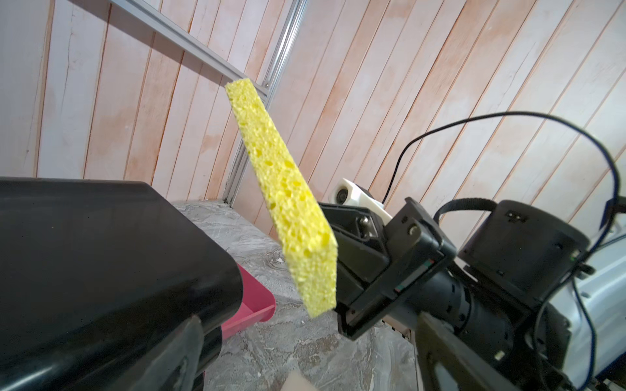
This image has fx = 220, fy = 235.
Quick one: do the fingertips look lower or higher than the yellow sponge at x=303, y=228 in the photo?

lower

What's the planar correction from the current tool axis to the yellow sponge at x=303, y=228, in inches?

left by 0.1 in and up by 1.9 in

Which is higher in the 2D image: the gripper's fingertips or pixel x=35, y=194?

pixel x=35, y=194

